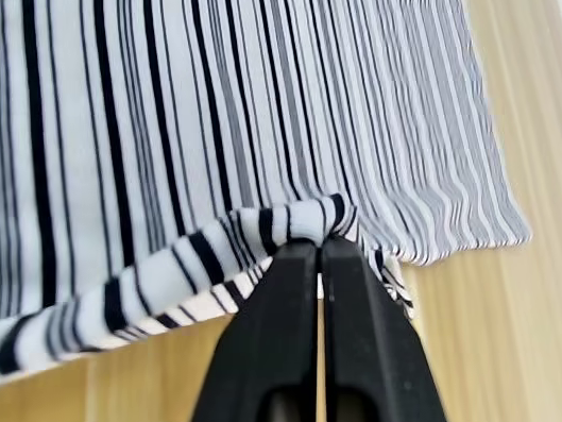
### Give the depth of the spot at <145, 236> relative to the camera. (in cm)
Approximately 12.4 cm.

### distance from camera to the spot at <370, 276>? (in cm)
Approximately 7.1 cm.

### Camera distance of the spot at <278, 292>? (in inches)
Approximately 2.7 in.

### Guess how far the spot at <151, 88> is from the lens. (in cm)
Approximately 14.0 cm.

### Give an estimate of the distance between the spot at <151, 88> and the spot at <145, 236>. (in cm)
Approximately 6.4 cm.

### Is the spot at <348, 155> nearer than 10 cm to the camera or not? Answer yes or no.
No.

